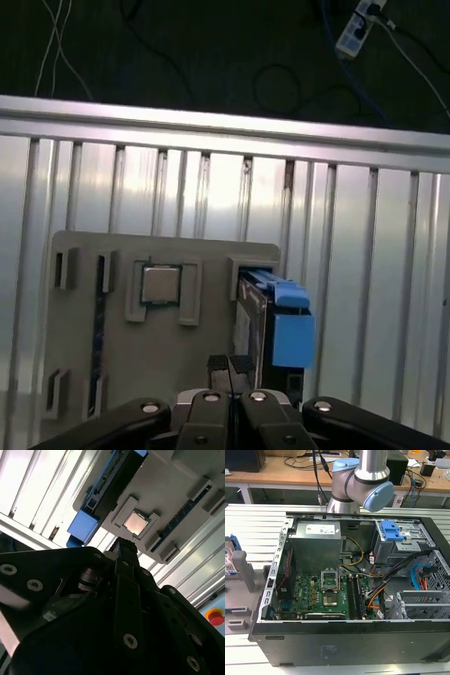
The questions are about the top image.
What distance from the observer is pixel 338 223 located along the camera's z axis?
0.36m

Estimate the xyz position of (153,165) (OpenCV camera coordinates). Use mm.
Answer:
(-67, -55, 345)

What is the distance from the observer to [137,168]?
1.130ft

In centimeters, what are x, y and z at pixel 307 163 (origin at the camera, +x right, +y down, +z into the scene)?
(7.8, -5.8, 35.9)

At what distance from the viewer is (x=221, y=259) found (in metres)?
0.34

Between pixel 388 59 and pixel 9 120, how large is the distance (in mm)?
1246

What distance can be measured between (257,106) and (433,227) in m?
0.92

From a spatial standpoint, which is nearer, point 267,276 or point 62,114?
point 267,276

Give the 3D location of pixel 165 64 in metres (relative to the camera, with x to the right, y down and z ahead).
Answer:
(-0.191, -0.513, 1.181)

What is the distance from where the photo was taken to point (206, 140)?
35.0 cm

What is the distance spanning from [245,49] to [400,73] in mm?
513

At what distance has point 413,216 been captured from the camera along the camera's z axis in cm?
36.6

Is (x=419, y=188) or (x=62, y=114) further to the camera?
(x=419, y=188)

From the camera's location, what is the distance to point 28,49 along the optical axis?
3.790 ft

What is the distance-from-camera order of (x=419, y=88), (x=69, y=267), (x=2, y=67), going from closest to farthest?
(x=69, y=267) < (x=2, y=67) < (x=419, y=88)

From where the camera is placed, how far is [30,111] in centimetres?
33.6

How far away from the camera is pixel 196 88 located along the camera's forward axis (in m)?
1.19

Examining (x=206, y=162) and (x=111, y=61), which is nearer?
(x=206, y=162)

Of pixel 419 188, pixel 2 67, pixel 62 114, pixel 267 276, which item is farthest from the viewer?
pixel 2 67

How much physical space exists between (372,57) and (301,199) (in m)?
1.10

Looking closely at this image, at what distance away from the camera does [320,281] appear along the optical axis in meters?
0.36

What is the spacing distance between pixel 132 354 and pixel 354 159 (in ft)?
0.90

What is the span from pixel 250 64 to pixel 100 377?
3.653 feet
